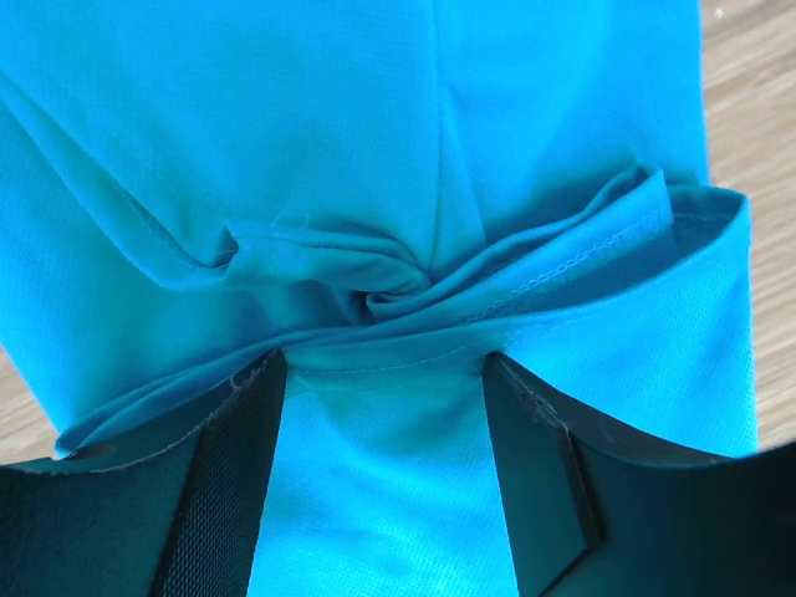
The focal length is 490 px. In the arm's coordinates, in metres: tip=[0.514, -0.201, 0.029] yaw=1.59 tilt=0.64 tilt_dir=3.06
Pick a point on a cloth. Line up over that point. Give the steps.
Cloth: at (393, 192)
Where the gripper would land: (388, 361)
Gap right in the picture ≈ 0.001 m
Gap up in the picture ≈ 0.051 m
Picture right, in the arm's axes = (cos(yaw), sin(yaw)) = (cos(1.59), sin(1.59)) = (-0.019, 1.000)
Picture up, in the arm's axes = (-sin(yaw), cos(yaw)) = (-1.000, -0.019)
Move = gap right × picture right + gap up × picture up = 0.001 × (-0.019, 1.000) + 0.051 × (-1.000, -0.019) = (-0.051, 0.000) m
New position = tip + move = (0.514, -0.201) + (-0.051, 0.000) = (0.463, -0.201) m
Length of the move = √((-0.051)² + 0.000²) = 0.051 m
Lined up already (within 0.02 m)? 0.051 ≥ 0.02, so no
